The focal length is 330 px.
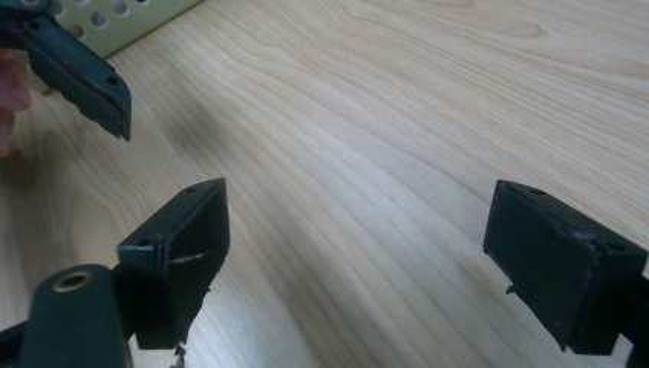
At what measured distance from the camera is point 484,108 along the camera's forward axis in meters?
0.147

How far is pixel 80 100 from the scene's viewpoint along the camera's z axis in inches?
4.68

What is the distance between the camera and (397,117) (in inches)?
6.00

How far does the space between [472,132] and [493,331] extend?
7.9cm

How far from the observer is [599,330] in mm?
64

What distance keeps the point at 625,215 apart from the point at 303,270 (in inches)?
4.45

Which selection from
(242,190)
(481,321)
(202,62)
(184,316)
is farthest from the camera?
(202,62)

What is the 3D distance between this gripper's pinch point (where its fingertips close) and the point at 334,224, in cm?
2.1

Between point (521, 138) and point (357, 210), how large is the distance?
2.90 inches

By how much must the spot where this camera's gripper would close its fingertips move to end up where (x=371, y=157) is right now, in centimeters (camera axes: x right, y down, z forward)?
(1.2, -1.8, 3.1)

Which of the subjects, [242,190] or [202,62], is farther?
[202,62]

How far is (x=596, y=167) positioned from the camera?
4.86 inches

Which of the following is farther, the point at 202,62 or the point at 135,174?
the point at 202,62

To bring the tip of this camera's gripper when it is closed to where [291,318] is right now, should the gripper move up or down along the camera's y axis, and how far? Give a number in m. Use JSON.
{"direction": "down", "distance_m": 0.040}

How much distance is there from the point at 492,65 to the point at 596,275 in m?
0.127

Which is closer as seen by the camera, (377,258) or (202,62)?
(377,258)

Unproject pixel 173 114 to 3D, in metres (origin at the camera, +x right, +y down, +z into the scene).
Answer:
(-0.082, -0.038, 0.181)

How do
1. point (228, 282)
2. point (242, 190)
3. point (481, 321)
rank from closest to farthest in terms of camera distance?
point (481, 321) < point (228, 282) < point (242, 190)

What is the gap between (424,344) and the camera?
0.104m

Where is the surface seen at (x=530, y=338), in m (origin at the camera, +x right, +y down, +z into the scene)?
(0.063, 0.047, 0.100)

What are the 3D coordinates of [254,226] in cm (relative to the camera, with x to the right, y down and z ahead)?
(-2.8, 1.7, 13.6)

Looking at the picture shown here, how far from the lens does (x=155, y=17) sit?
0.222 m

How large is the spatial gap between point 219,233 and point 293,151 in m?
0.071

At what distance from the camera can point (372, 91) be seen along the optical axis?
16.4 cm

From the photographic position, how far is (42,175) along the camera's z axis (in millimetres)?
173

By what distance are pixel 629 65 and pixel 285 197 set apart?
16.1 centimetres

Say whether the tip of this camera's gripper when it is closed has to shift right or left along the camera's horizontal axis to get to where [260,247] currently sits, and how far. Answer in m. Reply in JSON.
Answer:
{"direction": "left", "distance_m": 0.034}
